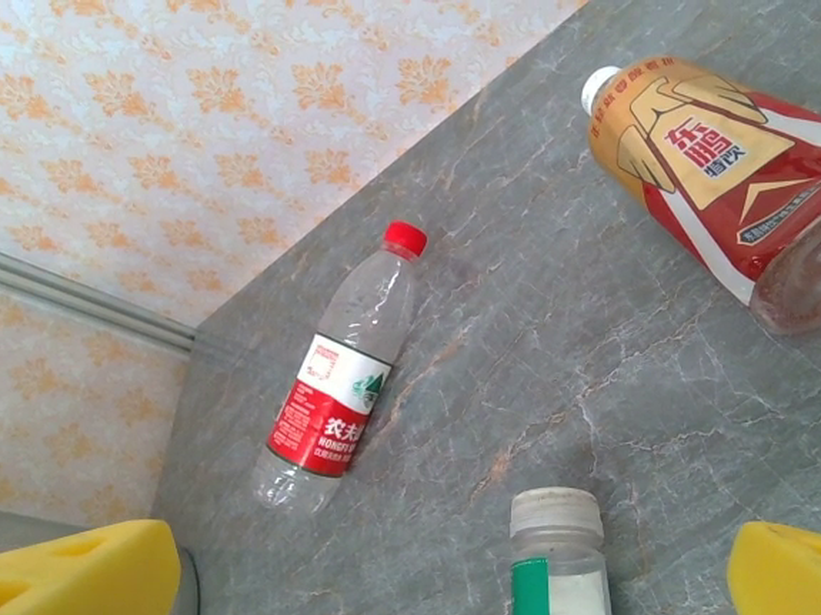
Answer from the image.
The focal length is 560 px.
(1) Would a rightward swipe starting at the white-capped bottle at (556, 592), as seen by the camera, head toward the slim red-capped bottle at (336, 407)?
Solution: no
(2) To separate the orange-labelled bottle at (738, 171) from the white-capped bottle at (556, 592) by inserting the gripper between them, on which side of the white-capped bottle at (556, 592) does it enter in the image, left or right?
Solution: right
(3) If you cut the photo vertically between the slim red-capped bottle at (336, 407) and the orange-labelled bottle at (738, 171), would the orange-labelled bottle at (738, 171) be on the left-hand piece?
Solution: no
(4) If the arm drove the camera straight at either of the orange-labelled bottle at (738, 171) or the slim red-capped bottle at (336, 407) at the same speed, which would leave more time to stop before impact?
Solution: the slim red-capped bottle
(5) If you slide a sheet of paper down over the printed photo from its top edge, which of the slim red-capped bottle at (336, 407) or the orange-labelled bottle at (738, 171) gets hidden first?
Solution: the orange-labelled bottle
